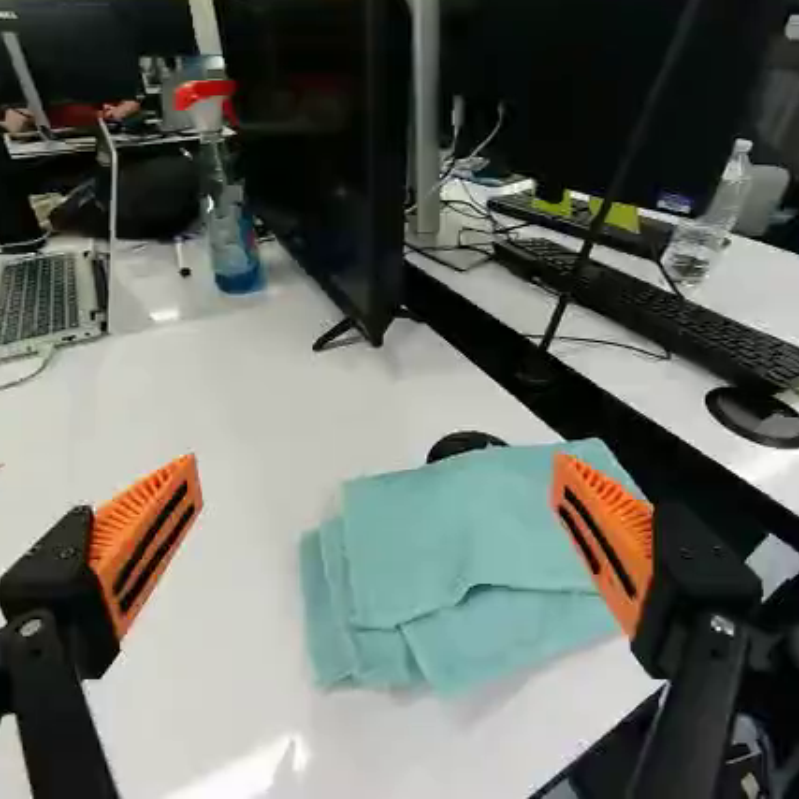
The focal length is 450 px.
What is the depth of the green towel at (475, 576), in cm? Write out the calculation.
True size ≈ 15.7 cm
Endpoints: (448, 460), (499, 675)
Size in the image = √((499 - 448)² + (675 - 460)²) = 221 px
Depth = focal length · true size / size in the image = 450 · 15.7 / 221 = 32.0 cm
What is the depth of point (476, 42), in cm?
64.8
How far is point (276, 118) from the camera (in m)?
0.562
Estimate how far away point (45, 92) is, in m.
1.479
